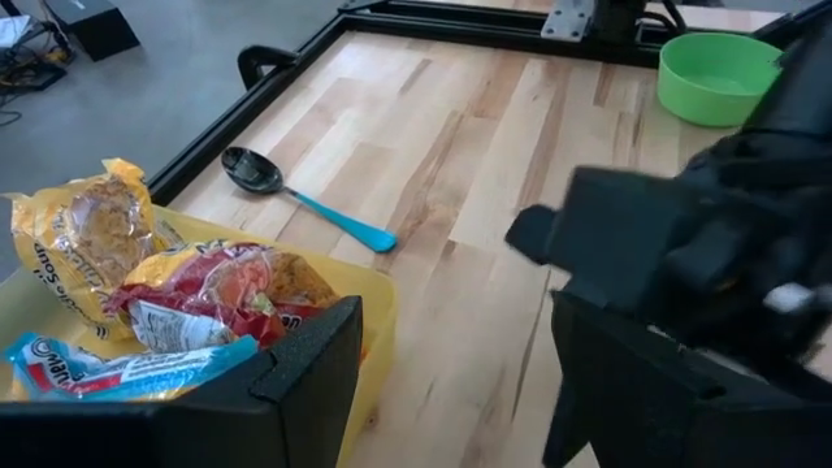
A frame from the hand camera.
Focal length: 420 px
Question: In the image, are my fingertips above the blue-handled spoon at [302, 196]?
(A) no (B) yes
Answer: (A)

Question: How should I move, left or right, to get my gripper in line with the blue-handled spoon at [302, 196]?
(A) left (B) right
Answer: (A)

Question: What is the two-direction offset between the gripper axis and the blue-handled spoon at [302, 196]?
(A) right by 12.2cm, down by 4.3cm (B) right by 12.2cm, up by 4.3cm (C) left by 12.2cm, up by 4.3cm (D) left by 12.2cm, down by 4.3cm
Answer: (D)

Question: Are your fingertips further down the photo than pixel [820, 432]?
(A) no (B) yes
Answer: (A)

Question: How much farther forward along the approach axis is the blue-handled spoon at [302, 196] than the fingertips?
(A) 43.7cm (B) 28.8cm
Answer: (B)

